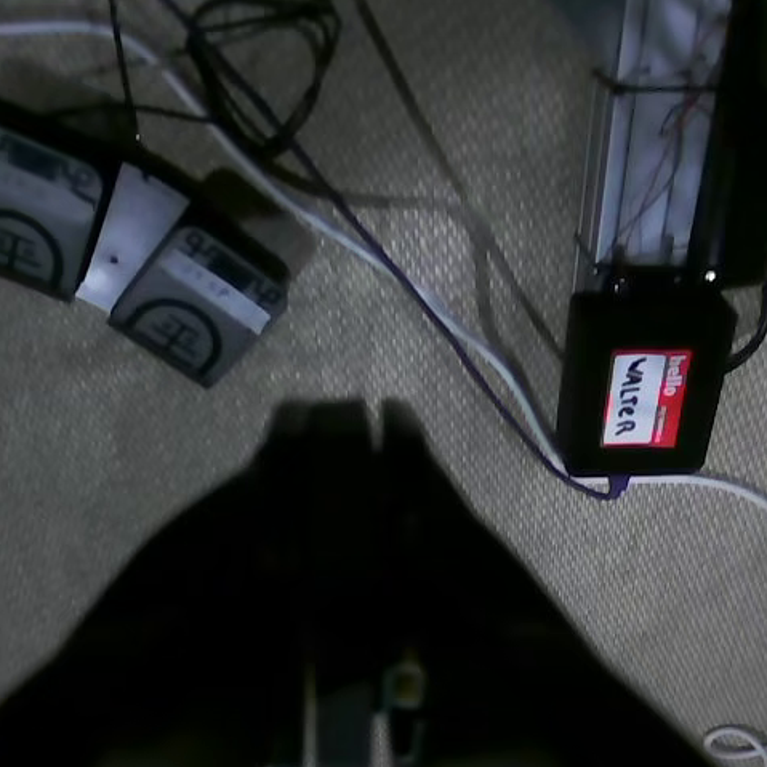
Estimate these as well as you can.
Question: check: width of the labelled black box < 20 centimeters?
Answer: yes

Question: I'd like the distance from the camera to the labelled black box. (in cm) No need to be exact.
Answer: 58 centimeters

